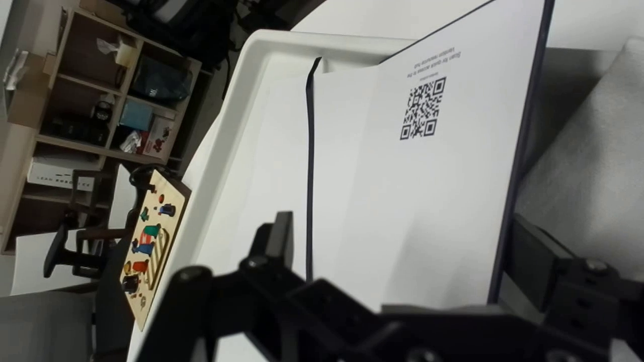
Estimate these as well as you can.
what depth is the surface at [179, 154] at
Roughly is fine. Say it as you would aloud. Two hundred forty-six centimetres.
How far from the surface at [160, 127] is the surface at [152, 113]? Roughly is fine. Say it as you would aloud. Ten centimetres.
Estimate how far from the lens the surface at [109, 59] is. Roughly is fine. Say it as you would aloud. Two hundred twenty-four centimetres.
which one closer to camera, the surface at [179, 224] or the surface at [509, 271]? The surface at [509, 271].
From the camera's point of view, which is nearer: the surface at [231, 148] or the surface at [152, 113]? The surface at [231, 148].
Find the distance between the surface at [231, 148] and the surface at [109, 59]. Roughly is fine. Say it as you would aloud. Two hundred twenty-four centimetres.
